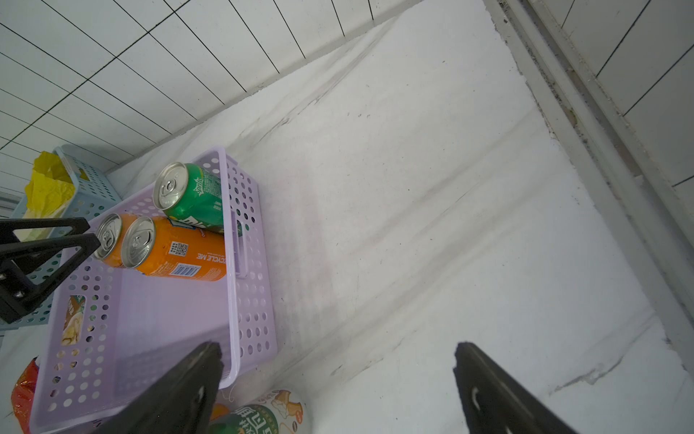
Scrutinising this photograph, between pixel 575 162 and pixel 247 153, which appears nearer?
pixel 575 162

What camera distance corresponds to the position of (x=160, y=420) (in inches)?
2.54

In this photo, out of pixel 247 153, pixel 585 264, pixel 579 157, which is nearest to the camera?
pixel 585 264

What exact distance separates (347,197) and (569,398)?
264 millimetres

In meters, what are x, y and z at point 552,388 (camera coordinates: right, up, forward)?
(0.176, -0.131, 0.198)

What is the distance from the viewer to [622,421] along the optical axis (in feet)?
0.590

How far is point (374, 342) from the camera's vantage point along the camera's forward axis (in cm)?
25.7

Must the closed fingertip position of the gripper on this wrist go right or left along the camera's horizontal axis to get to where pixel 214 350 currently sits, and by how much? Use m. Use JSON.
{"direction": "left", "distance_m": 0.047}

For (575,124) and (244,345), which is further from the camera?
(575,124)

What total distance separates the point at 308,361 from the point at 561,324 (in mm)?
245

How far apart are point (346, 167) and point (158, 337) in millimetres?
371

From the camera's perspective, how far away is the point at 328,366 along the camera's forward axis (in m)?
0.269

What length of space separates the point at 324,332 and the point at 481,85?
0.330m

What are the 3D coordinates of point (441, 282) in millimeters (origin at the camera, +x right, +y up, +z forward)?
(106, -63, 249)

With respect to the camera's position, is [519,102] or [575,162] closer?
[575,162]

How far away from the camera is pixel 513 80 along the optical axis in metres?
0.279

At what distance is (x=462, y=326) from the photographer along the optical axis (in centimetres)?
23.3

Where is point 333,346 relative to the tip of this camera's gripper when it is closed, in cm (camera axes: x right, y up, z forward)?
(-0.5, -8.5, 17.7)

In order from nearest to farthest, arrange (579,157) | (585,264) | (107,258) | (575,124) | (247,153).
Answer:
(585,264), (579,157), (575,124), (107,258), (247,153)

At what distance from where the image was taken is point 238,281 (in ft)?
0.856

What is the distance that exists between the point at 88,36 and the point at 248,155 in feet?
0.958

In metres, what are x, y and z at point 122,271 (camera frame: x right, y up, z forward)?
(-0.396, -0.094, 0.447)

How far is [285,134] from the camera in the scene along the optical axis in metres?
0.389

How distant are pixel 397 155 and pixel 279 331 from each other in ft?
0.827

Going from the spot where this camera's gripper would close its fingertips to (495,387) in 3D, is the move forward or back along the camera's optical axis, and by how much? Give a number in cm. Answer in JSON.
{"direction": "back", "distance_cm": 2.3}

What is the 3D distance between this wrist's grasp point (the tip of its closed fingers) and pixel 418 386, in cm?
18.7

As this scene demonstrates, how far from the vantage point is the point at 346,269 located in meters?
0.290
